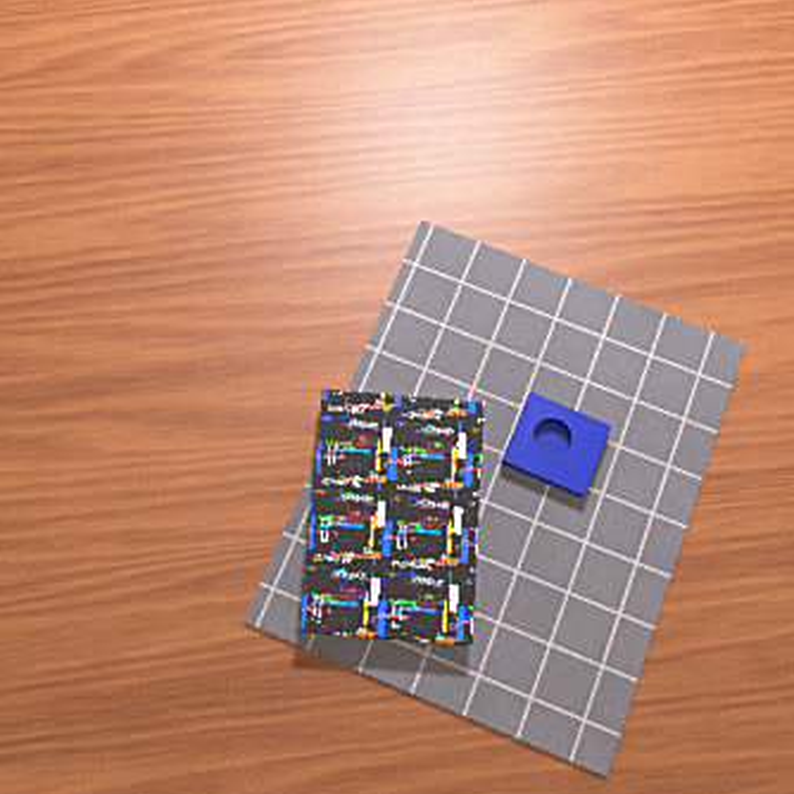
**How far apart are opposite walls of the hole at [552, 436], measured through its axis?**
approx. 2.8 centimeters

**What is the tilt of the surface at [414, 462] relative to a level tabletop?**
approx. 0 deg

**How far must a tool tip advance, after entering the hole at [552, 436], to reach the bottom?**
approx. 1.0 centimeters

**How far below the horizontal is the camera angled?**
approx. 72 deg

